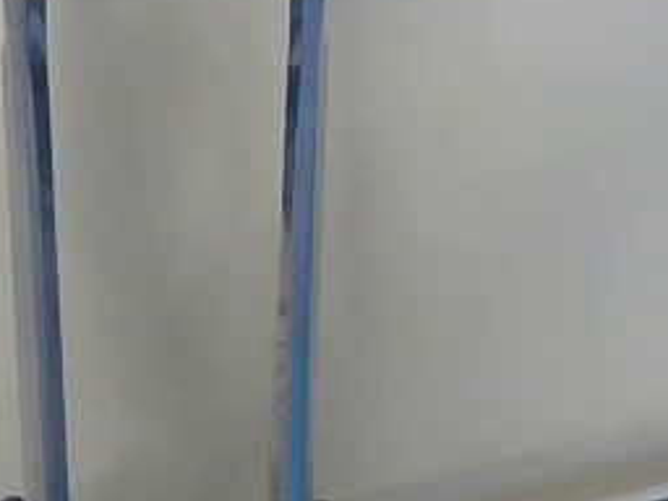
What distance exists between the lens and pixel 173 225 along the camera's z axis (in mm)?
182

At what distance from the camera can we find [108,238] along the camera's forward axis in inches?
7.02

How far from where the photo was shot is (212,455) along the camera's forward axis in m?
0.178

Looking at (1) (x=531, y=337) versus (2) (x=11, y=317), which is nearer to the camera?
(2) (x=11, y=317)

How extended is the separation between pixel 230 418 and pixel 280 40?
68 millimetres

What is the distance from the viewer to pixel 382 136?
19.3 cm

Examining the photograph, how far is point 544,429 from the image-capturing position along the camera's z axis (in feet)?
0.638

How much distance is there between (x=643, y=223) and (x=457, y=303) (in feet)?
0.129

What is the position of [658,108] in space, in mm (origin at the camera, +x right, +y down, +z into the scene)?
(60, -26, 208)

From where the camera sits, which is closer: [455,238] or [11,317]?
[11,317]

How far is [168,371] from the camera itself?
178mm

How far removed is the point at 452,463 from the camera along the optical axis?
18.9 cm

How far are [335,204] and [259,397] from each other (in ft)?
0.123

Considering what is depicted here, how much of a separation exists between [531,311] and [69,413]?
0.087m

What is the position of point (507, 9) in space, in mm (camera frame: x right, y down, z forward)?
(31, -44, 202)

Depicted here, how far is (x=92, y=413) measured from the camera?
6.84 inches

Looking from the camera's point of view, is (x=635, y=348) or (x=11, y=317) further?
(x=635, y=348)

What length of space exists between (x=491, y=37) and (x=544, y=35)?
1.0 cm

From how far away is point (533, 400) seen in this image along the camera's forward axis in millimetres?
195

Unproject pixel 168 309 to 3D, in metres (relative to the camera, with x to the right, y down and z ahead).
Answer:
(-0.029, 0.010, 0.179)
